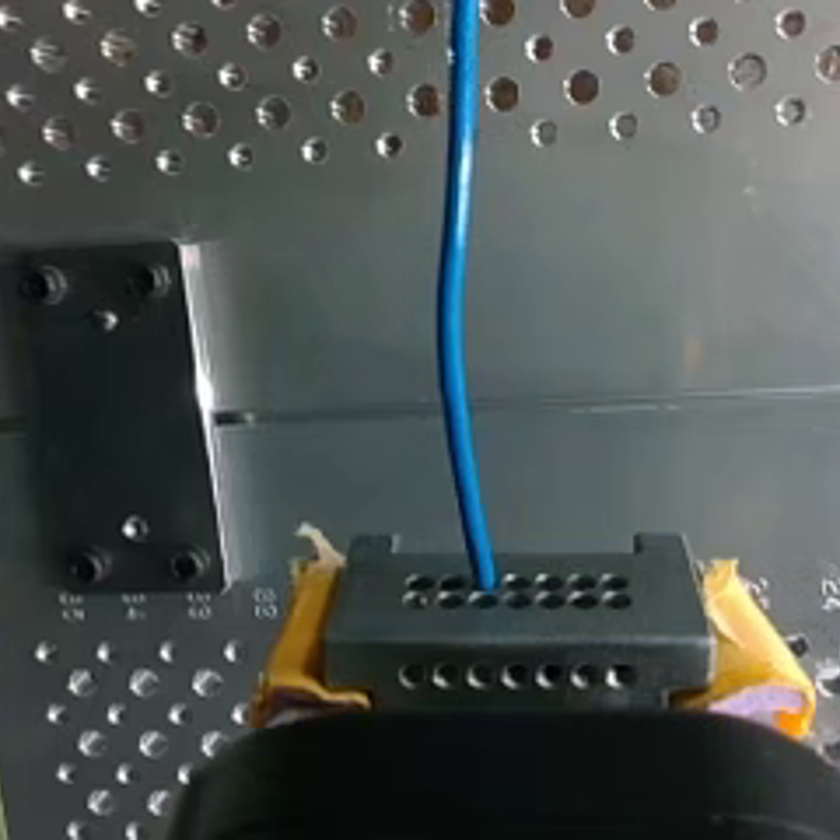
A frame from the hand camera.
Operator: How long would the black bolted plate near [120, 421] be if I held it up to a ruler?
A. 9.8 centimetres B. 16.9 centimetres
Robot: A
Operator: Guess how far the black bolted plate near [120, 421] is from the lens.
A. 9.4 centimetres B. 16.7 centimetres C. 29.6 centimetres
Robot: C
